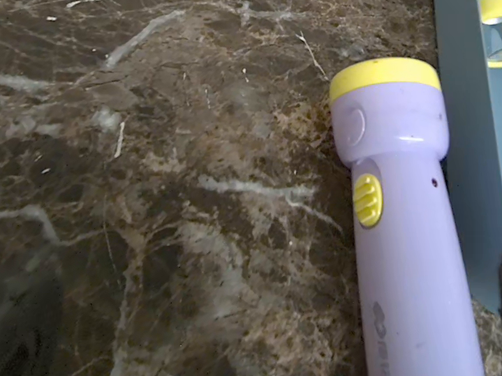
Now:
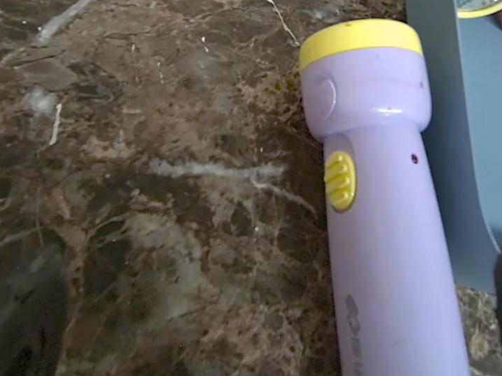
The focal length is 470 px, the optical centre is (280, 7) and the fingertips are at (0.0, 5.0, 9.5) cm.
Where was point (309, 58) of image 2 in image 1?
[339, 91]
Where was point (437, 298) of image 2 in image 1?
[455, 309]
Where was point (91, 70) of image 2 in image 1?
[149, 94]
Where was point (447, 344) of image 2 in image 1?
[464, 350]
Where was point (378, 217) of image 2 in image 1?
[402, 233]
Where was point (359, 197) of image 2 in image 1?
[384, 215]
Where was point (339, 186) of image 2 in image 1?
[367, 205]
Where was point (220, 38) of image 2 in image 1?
[259, 71]
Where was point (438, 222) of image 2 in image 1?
[456, 241]
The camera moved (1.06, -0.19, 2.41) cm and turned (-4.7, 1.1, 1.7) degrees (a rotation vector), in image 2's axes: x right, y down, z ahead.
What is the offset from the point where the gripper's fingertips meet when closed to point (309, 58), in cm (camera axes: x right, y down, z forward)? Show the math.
Match in image 1: (339, 91)
Lens distortion: small
Corrected for the turn = (339, 91) rotated by (4.7, -1.1, -1.7) degrees = (331, 50)
Disparity in x = 331 - 309 = 22 px
Pixels from centre = 331 - 280 = 51 px
Depth = (focal length * move right - pixels from centre * move ahead) / disparity = (470 * 1.06 - 51 * 2.41) / 22 = (498.2 - 122.91) / 22 = 375.29 / 22 = 17.1 cm
Right of the camera ~ 1.1 cm
Down from the camera ~ 1.7 cm
From the fingertips = (right, down, depth) - fingertips = (1.1, 1.7, 17.1) - (0.0, 5.0, 9.5) = (1.1, -3.3, 7.6) cm
If I closed now, would that point be between the fingertips? no
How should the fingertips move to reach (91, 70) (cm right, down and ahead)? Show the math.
Match in image 1: (149, 94)
Lens distortion: small
Corrected for the turn = (149, 94) rotated by (4.7, -1.1, -1.7) degrees = (143, 59)
Disparity in x = 143 - 91 = 52 px
Pixels from centre = 143 - 280 = -137 px
Depth = (focal length * move right - pixels from centre * move ahead) / disparity = (470 * 1.06 - (-137) * 2.41) / 52 = (498.2 - (-330.17)) / 52 = 828.37 / 52 = 15.9 cm
Right of the camera = (x - centre x) * depth / focal length = (91 - 280) * 15.9 / 470 = -6.4 cm
Down from the camera = (y - centre y) * depth / focal length = (70 - 7) * 15.9 / 470 = 2.1 cm
From the fingertips = (right, down, depth) - fingertips = (-6.4, 2.1, 15.9) - (0.0, 5.0, 9.5) = (-6.4, -2.9, 6.4) cm
If I closed now, would that point be between the fingertips? no
